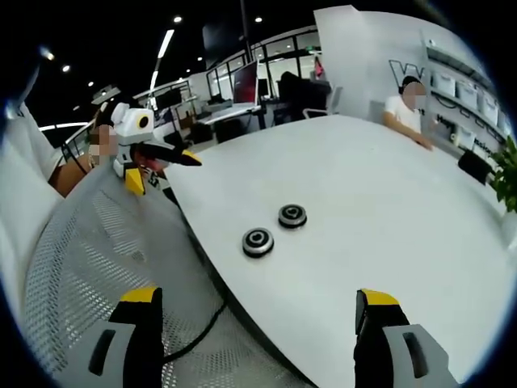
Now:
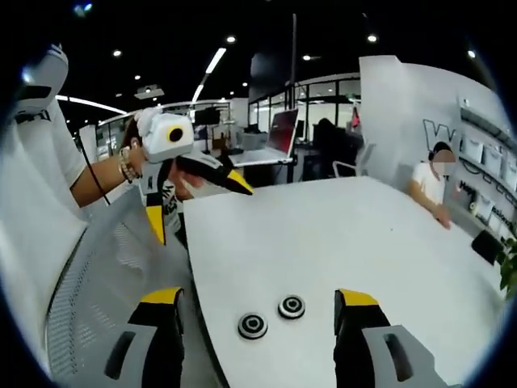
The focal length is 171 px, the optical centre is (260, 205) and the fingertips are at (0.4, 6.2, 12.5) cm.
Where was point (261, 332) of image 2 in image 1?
[268, 245]
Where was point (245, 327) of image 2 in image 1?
[250, 243]
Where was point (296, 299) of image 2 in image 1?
[295, 207]
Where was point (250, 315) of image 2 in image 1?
[252, 231]
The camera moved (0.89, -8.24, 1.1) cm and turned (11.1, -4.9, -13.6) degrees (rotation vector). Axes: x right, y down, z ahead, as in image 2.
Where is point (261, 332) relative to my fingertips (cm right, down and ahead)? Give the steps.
Same point in image 1: (268, 245)
Lens distortion: too large to triangulate
Depth by eye: about 19.3 cm
Right of the camera: about 0.2 cm
Down from the camera: about 17.7 cm
Offset = (right, down, depth) - fingertips = (0.2, 17.7, 19.3) - (0.4, 6.2, 12.5) = (-0.2, 11.5, 6.8) cm
Between the fingers? no
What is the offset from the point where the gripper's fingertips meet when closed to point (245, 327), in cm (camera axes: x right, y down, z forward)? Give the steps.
Same point in image 1: (250, 243)
Lens distortion: too large to triangulate
Depth by eye: about 19.8 cm
Right of the camera: about -2.0 cm
Down from the camera: about 17.3 cm
Offset = (right, down, depth) - fingertips = (-2.0, 17.3, 19.8) - (0.4, 6.2, 12.5) = (-2.4, 11.1, 7.3) cm
Between the fingers? no
